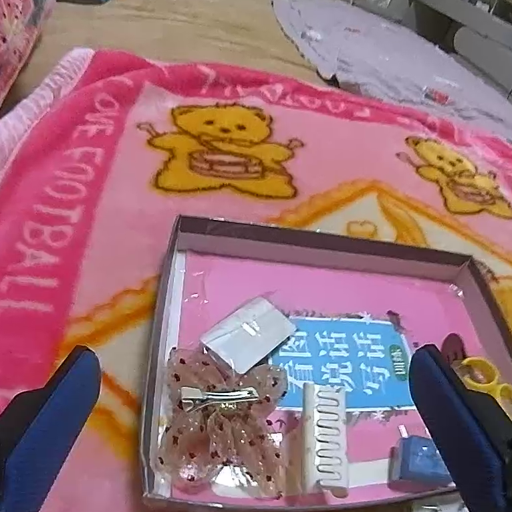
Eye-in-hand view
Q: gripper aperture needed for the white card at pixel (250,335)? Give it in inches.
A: 1.6 in
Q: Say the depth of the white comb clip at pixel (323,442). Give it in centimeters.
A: 21.8 cm
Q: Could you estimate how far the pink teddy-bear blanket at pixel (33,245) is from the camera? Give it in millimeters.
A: 324 mm
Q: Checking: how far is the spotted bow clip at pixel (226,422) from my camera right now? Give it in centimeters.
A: 22.3 cm
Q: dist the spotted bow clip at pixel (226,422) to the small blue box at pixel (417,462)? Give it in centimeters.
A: 13.0 cm
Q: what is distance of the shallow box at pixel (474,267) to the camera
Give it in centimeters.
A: 38.2 cm
